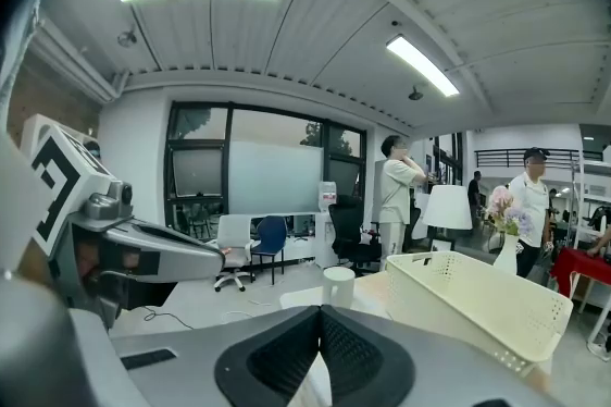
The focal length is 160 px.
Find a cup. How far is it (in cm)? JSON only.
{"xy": [339, 280], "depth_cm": 37.7}
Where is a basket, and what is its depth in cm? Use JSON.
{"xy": [456, 295], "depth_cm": 38.8}
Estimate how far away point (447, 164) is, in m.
4.609
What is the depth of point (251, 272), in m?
1.978
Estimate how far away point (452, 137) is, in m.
4.707
